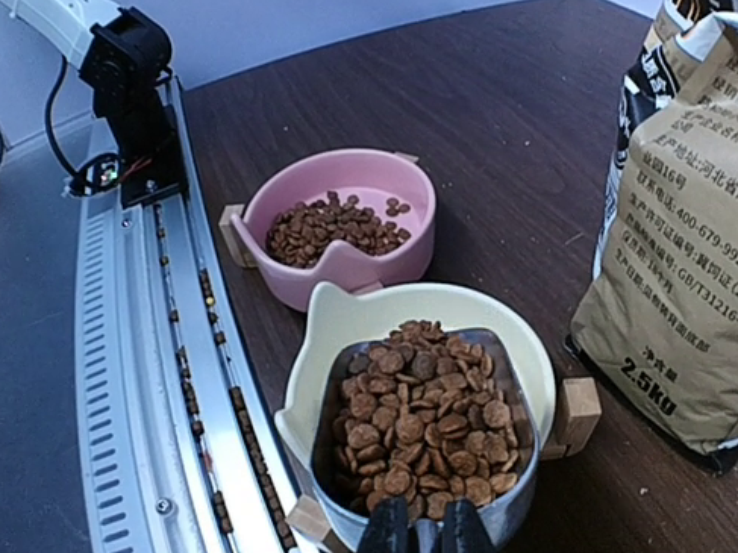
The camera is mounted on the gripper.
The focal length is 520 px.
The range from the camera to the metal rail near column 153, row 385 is 314 mm.
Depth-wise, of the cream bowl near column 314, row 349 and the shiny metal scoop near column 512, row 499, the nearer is the shiny metal scoop.
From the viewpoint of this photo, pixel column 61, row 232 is 449 mm away.
